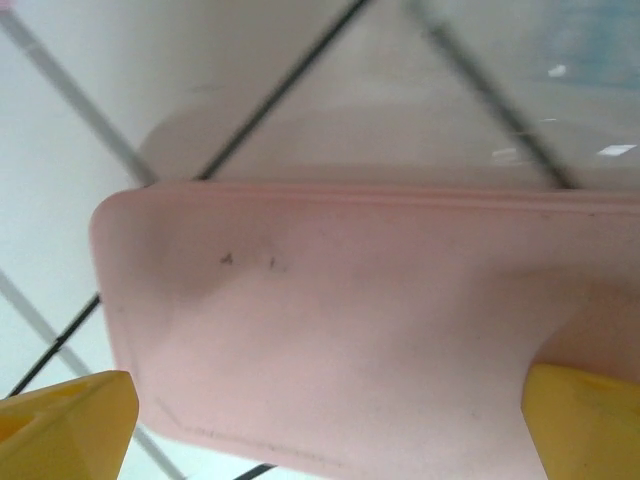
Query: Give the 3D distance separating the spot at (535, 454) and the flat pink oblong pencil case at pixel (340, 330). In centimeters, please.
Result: 6 cm.
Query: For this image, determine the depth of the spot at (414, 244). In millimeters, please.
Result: 106 mm.
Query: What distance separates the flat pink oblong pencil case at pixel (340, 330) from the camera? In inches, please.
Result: 5 in.
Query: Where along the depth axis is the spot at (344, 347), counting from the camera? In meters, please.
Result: 0.12 m.
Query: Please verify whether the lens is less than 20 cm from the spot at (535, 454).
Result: Yep.
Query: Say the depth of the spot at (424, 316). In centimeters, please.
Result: 11 cm.
